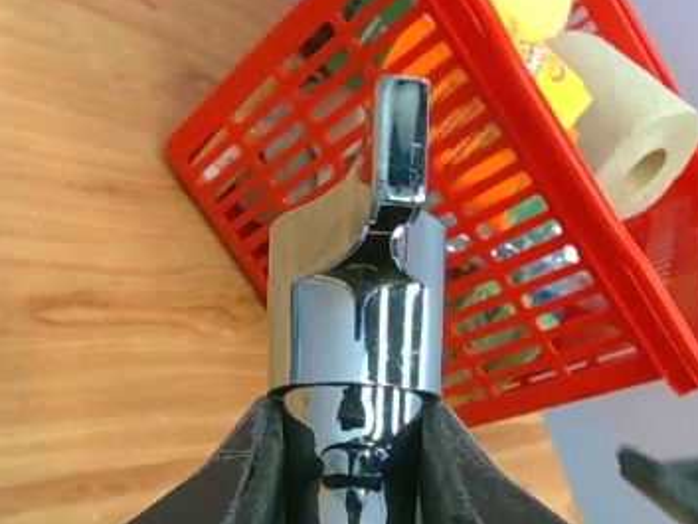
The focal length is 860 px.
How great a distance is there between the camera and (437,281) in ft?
0.437

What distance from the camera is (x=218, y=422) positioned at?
496 mm

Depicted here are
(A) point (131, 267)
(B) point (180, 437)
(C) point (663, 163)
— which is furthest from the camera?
(C) point (663, 163)

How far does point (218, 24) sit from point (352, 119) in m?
0.264

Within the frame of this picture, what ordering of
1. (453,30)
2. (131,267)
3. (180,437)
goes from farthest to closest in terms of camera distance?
1. (131,267)
2. (180,437)
3. (453,30)

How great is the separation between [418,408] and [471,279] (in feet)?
1.219

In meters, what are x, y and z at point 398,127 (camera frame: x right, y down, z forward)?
(0.007, -0.019, 0.122)

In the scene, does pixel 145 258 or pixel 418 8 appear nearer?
pixel 418 8

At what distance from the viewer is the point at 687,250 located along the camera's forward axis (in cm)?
63.0

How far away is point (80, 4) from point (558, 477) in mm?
592

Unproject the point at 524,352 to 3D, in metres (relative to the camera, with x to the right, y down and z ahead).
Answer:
(0.105, 0.055, 0.508)

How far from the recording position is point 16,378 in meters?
0.405

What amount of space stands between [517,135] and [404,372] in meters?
0.327

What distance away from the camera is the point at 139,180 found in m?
0.539

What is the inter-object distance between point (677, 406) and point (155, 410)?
1.853ft

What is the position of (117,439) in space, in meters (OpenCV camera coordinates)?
(-0.118, 0.091, 0.434)

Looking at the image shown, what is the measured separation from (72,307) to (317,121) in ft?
0.562

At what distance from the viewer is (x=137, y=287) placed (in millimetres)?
495

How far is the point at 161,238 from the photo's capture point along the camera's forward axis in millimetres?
531

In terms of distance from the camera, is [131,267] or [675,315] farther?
[131,267]

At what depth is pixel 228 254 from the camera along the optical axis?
0.574 metres

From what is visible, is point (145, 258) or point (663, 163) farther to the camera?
point (663, 163)

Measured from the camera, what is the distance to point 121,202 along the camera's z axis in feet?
1.703
